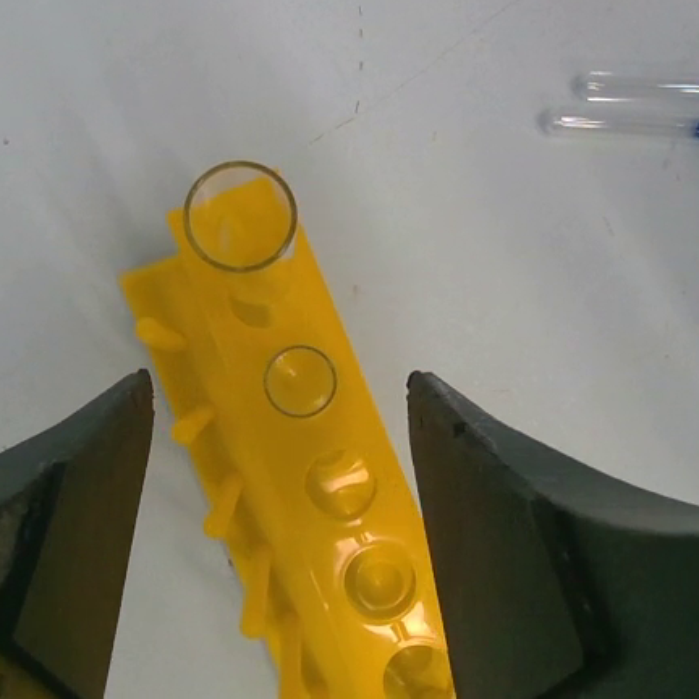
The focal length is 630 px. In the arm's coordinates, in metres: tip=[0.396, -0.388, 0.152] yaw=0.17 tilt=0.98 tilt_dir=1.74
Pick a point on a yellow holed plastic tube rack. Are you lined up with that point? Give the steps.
Yellow holed plastic tube rack: pixel (350, 481)
Spot straight below the gripper: (281, 388)
Gap right in the image ≈ 0.021 m
Gap up in the image ≈ -0.029 m
Image right, in the arm's axes = (cos(yaw), sin(yaw)) = (cos(0.17), sin(0.17)) = (0.986, 0.169)
Image up, in the arm's axes = (-sin(yaw), cos(yaw)) = (-0.169, 0.986)
Move = gap right · image right + gap up · image up = 0.021 · (0.986, 0.169) + (-0.029) · (-0.169, 0.986) = (0.026, -0.025) m
Target = tip + move = (0.396, -0.388) + (0.026, -0.025) = (0.422, -0.413) m
Length of the move = √(0.026² + (-0.025)²) = 0.036 m
Lined up (within 0.02 m)? 0.036 ≥ 0.02, so no
